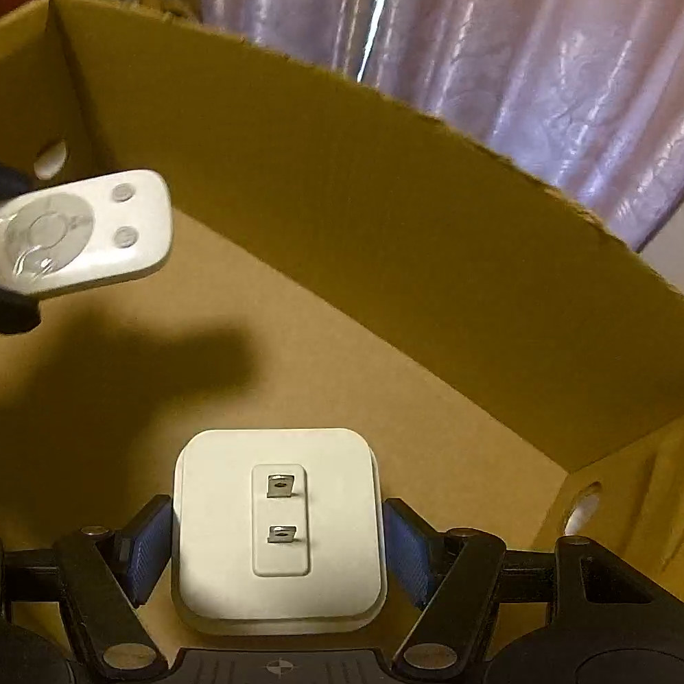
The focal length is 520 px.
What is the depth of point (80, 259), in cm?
14.7
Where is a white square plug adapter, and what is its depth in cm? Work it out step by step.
Position in the image: (278, 525)
Edges: (173, 533), (382, 530)
Span in the image = √((382 − 173)² + (533 − 530)²) = 209 px
True span ≈ 5.3 cm
Depth = focal length × true span ÷ span in the image = 520 × 5.3 ÷ 209 = 13.2 cm
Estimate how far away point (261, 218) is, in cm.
22.7
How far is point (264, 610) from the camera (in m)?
0.116
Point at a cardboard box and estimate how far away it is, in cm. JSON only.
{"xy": [366, 271], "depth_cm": 20.8}
